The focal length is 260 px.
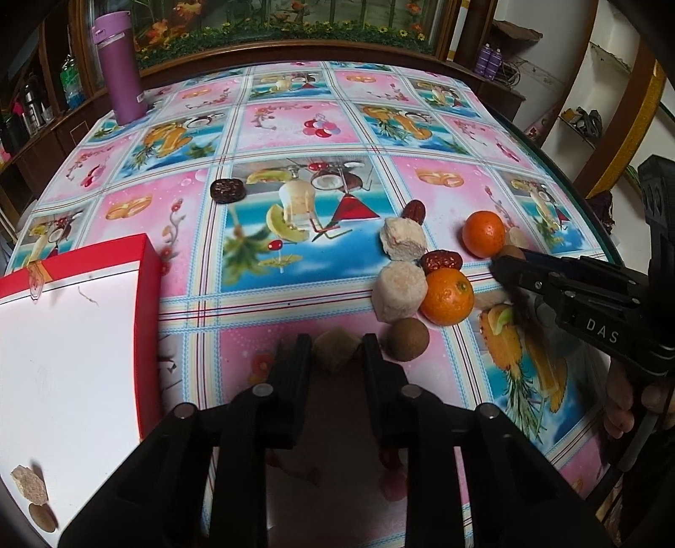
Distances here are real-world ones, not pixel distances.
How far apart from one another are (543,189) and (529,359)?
0.273 m

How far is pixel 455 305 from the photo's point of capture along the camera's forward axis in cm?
12.3

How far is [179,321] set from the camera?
127 mm

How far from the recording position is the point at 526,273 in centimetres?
13.2

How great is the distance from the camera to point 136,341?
0.295 feet

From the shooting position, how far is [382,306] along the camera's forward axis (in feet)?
0.427

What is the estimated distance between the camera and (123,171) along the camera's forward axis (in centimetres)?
19.5

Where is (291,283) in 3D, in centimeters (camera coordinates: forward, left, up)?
(14.7, 2.5, -0.3)

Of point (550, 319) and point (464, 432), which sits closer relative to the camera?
point (464, 432)

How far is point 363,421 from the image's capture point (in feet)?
0.363

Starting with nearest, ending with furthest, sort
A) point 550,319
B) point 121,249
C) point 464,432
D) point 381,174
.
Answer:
point 464,432 < point 121,249 < point 550,319 < point 381,174

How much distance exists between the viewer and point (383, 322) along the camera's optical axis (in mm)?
140

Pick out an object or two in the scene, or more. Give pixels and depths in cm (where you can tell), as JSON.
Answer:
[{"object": "purple bottle", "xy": [120, 63]}, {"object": "red box", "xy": [147, 261], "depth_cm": 11.8}, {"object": "brown round fruit", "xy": [408, 339], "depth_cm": 11.6}, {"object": "orange", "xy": [446, 296], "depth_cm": 12.4}]

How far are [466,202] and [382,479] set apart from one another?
0.221 meters

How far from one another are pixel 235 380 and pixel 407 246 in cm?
11.9

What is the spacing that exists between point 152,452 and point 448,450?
0.265 ft

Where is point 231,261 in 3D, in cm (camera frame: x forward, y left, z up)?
(15.1, 6.3, 1.0)

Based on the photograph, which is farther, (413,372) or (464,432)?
(413,372)
